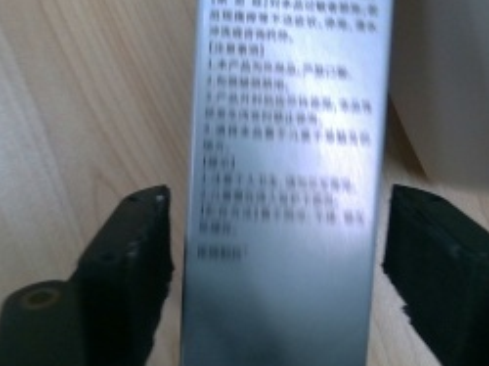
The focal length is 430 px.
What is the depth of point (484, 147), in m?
0.122
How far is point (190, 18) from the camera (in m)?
0.160
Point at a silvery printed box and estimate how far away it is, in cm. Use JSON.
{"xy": [282, 200], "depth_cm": 9.8}
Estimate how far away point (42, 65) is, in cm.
16.0
